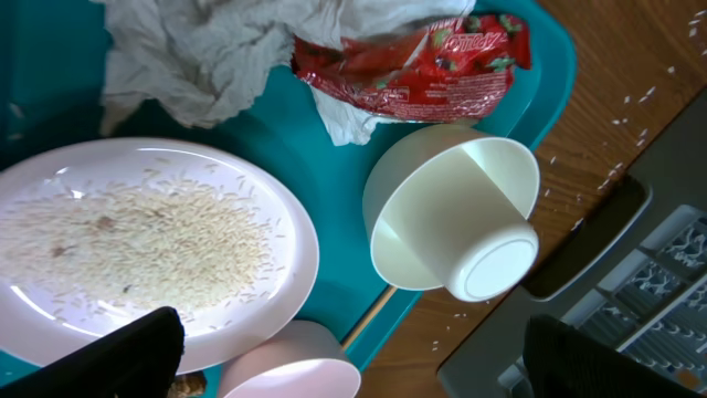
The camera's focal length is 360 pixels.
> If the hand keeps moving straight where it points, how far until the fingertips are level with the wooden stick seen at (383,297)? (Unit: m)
0.179
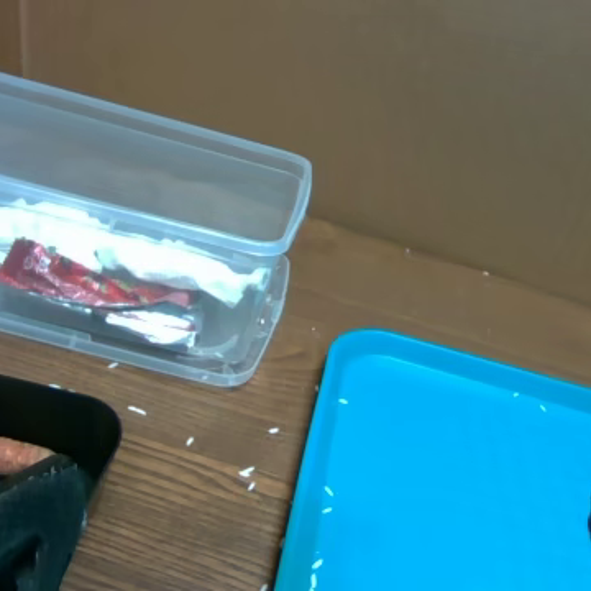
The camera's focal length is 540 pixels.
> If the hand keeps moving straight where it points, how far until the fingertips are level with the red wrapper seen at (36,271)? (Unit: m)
0.232
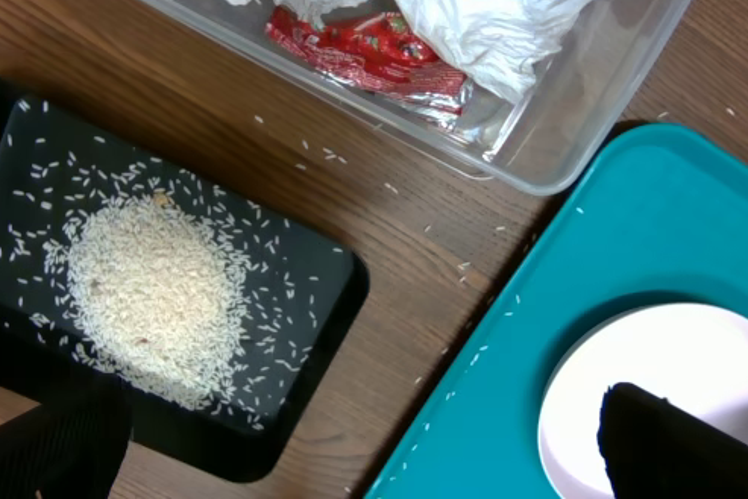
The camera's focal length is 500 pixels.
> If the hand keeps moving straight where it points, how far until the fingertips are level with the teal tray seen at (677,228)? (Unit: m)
0.239
